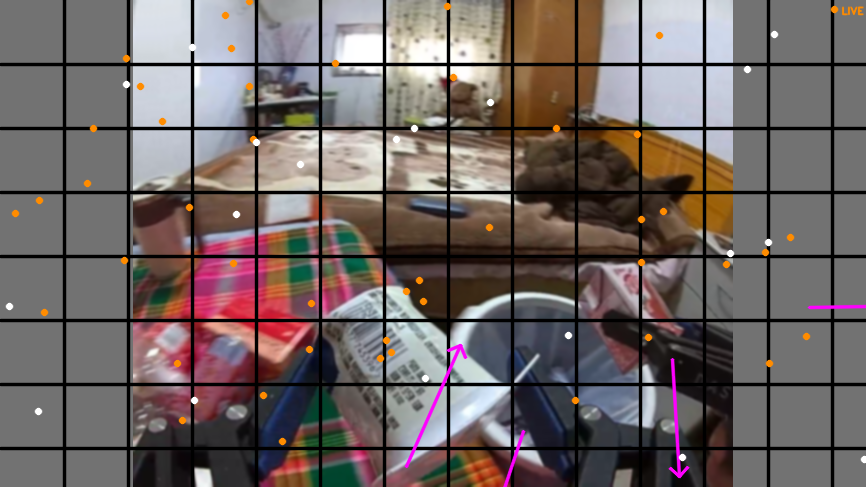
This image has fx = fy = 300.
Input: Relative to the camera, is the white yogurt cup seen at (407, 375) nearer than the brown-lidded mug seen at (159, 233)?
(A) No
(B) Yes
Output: (B)
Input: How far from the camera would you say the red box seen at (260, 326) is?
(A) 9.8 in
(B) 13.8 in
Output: (A)
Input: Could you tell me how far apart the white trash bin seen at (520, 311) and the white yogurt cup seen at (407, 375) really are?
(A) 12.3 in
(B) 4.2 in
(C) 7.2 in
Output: (A)
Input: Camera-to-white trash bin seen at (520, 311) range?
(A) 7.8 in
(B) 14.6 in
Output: (B)
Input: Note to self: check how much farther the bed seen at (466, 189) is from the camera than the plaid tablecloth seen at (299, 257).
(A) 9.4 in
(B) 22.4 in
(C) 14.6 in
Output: (B)
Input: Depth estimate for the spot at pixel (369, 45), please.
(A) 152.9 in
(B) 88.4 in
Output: (B)
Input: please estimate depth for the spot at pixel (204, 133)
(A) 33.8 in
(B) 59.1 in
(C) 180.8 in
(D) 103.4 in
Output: (B)
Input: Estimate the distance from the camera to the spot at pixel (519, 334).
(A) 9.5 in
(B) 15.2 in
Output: (B)
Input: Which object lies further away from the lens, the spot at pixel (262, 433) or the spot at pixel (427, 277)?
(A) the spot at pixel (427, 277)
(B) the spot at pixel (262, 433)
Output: (A)
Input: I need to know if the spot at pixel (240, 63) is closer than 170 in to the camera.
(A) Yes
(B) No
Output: (A)
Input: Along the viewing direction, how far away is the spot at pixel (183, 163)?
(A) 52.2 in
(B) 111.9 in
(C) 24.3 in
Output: (A)
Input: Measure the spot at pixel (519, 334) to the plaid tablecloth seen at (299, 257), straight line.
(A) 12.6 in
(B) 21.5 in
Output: (A)
